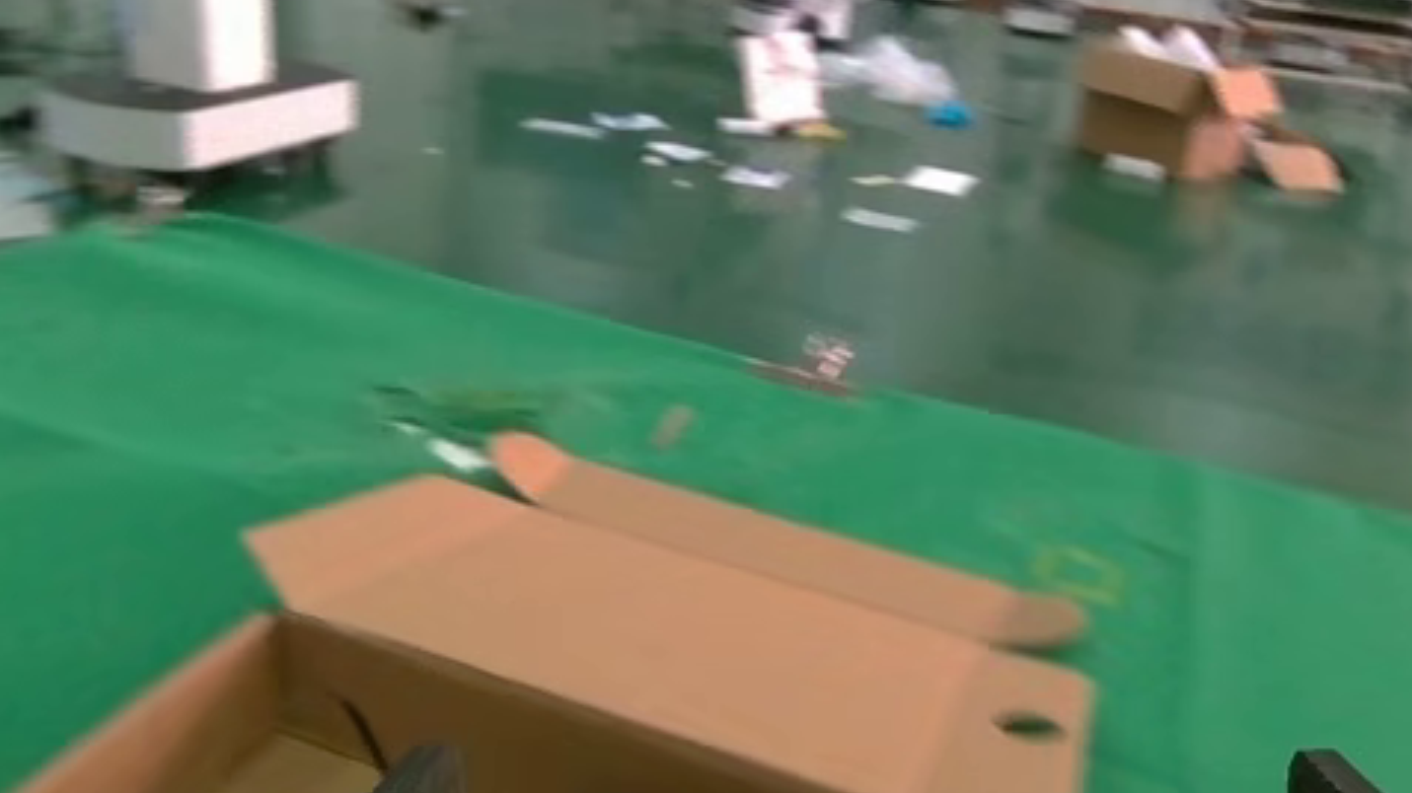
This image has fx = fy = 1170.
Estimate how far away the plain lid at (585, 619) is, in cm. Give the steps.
Real size ~ 32.0 cm
Edges: (278, 522), (1079, 776)
Apparent size = sqrt((1079 - 278)**2 + (776 - 522)**2) = 840 px
Depth = focal length * real size / apparent size = 1170 * 32.0 / 840 = 44.6 cm
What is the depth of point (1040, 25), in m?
5.788
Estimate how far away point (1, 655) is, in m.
0.435
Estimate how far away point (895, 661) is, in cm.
47.4
